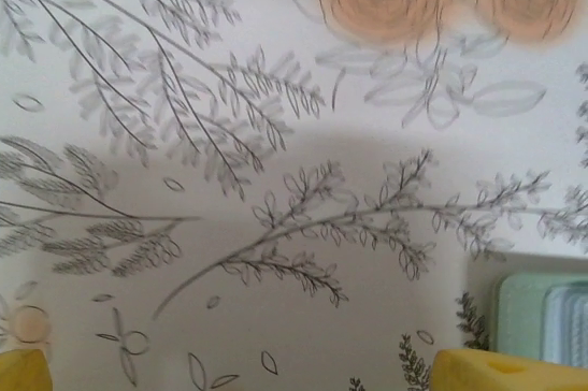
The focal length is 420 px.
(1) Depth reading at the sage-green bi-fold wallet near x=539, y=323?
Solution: 11.3 centimetres
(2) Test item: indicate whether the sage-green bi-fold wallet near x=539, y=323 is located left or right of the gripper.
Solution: Right
